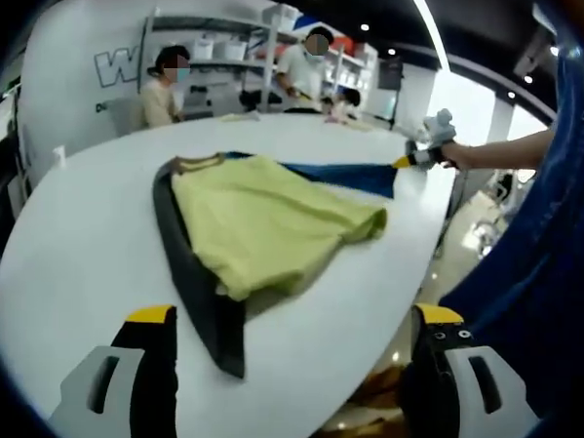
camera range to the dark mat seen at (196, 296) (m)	0.179
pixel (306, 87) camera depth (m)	1.411
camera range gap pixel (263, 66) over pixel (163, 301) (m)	1.858
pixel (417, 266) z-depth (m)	0.275
